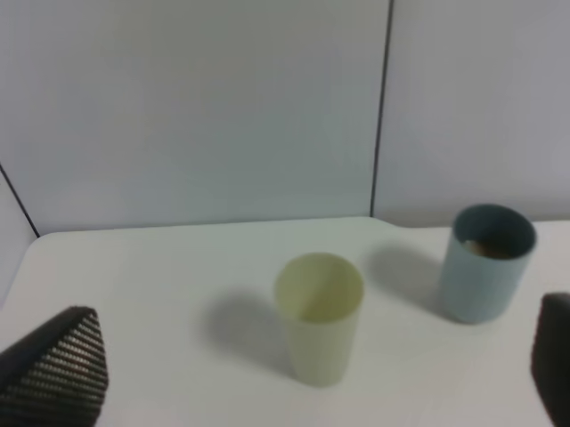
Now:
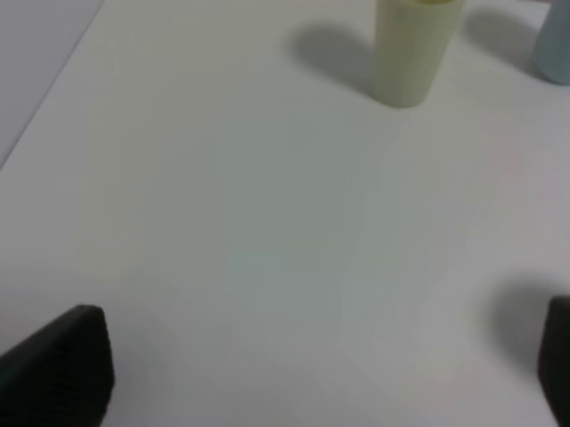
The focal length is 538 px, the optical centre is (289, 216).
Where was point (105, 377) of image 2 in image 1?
on the gripper
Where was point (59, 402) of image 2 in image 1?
on the gripper
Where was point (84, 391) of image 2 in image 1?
on the gripper
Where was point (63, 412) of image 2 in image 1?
on the gripper
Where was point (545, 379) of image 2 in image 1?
on the gripper
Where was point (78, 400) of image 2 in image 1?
on the gripper
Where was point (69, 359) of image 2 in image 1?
on the gripper
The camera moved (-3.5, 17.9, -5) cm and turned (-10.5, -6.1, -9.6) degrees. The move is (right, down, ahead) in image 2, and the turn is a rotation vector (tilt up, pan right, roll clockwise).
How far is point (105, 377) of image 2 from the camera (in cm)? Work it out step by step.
Match in image 1: it moves with the camera, so can't triangulate
Depth ≈ 12.3 cm
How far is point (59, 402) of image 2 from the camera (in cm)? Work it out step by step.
Match in image 1: it moves with the camera, so can't triangulate
Depth ≈ 10.2 cm
